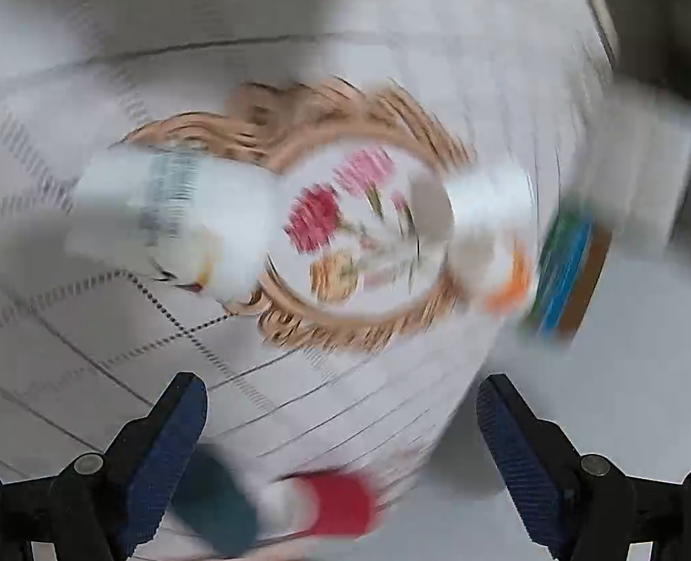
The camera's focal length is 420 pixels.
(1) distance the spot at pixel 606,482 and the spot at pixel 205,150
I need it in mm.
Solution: Estimated: 238 mm.
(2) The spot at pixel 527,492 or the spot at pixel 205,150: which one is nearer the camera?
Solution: That would be the spot at pixel 527,492.
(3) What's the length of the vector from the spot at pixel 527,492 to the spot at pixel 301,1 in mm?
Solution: ~260 mm
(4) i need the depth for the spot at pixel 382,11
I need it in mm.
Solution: Close to 245 mm.
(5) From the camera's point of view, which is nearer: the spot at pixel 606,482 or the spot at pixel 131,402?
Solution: The nearer one is the spot at pixel 606,482.
